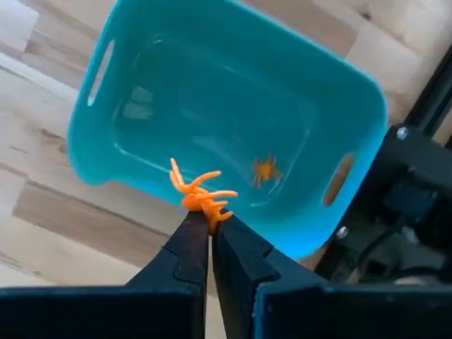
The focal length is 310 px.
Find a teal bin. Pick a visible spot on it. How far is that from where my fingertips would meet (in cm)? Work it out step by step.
Where the fingertips would meet: pixel (212, 222), depth ~ 10.9 cm
Teal bin: pixel (230, 122), depth ~ 28.4 cm
Ahead = object depth - fingertip depth = 28.4 - 10.9 = 17.5 cm
Right of the fingertips ~ 3.3 cm
Down from the fingertips ~ -6.2 cm
Total distance = sqrt(ahead**2 + right**2 + down**2) = sqrt(17.5**2 + 3.3**2 + (-6.2)**2) = 18.9 cm
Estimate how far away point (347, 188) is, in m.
0.234
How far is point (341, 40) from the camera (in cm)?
28.0
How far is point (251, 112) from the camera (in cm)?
28.3
